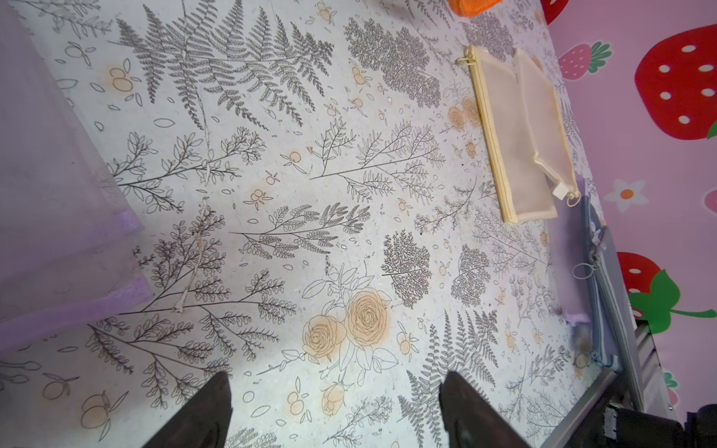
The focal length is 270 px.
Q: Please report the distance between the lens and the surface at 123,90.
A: 14.7cm
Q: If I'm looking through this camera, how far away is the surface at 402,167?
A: 26.4cm
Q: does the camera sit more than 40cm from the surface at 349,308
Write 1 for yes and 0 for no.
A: 0
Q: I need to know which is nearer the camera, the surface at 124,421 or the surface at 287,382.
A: the surface at 124,421
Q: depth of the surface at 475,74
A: 36.8cm
